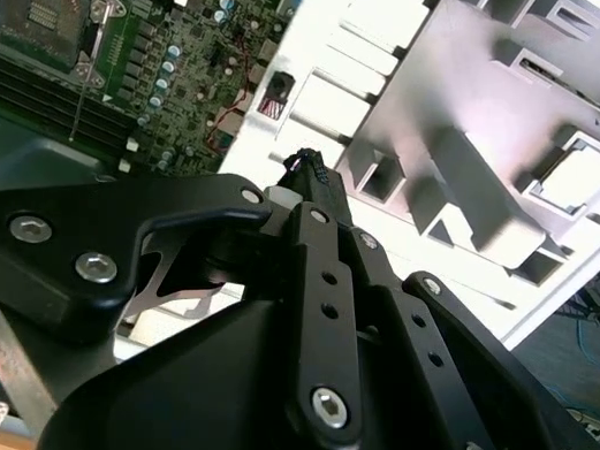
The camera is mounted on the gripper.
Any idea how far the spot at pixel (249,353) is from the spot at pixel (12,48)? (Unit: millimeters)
344

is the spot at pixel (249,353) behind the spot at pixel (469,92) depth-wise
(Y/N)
N

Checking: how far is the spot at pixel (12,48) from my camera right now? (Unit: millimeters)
315

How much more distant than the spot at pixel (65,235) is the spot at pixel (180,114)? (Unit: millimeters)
268

